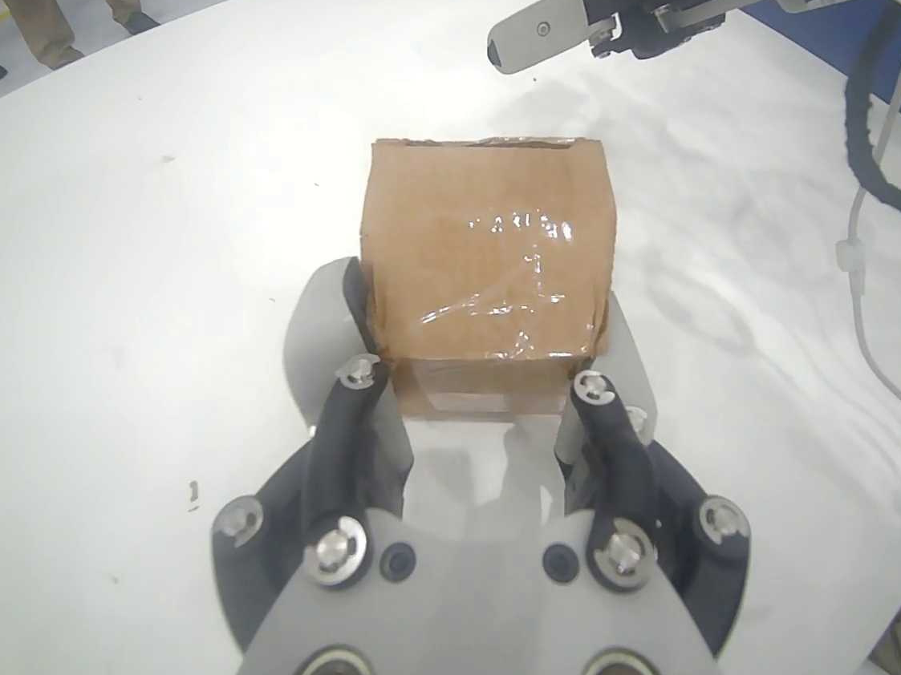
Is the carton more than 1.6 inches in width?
Yes
